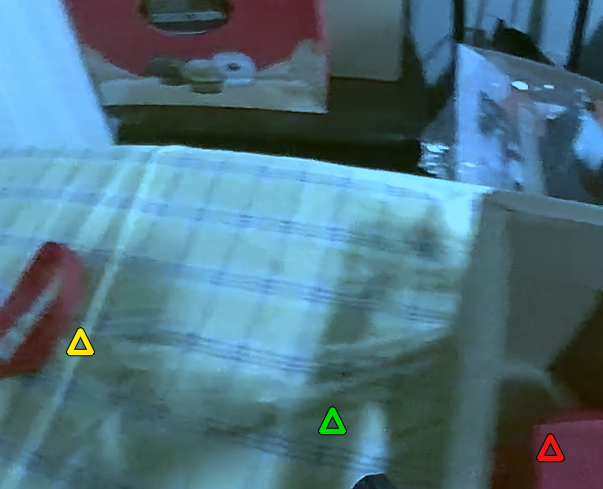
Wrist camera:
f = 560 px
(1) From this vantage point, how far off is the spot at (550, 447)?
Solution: 183 mm
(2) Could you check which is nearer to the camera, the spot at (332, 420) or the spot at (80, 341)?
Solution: the spot at (332, 420)
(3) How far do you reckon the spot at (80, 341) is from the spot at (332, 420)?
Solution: 161 mm
